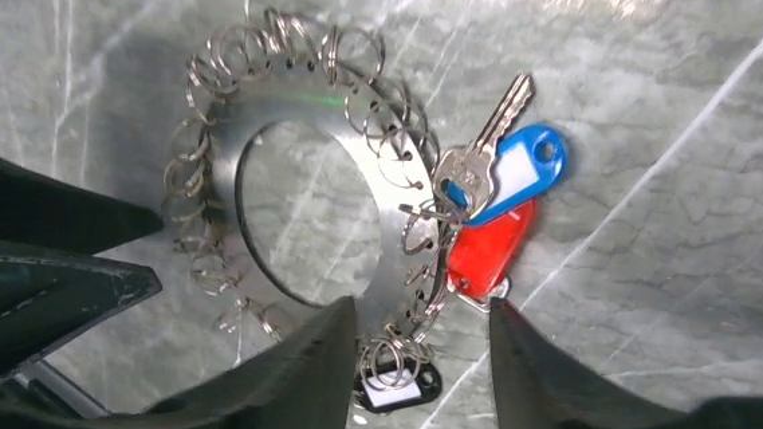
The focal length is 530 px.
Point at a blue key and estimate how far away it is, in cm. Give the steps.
Position in the image: (529, 166)
Edge pixels: (498, 150), (524, 200)
Apparent span = √((524 − 498)² + (200 − 150)²) = 56 px
True span ≈ 2.0 cm
Distance = focal length × true span ÷ apparent span = 530 × 2.0 ÷ 56 = 18.9 cm
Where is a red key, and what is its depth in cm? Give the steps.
Position in the image: (484, 250)
Edge pixels: (464, 227), (512, 254)
Apparent span = √((512 − 464)² + (254 − 227)²) = 55 px
True span ≈ 2.1 cm
Distance = focal length × true span ÷ apparent span = 530 × 2.1 ÷ 55 = 20.2 cm
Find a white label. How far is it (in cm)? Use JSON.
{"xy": [380, 397], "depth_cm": 24.5}
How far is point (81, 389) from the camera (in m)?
0.418
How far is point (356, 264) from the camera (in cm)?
23.0
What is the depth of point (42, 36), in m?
0.301
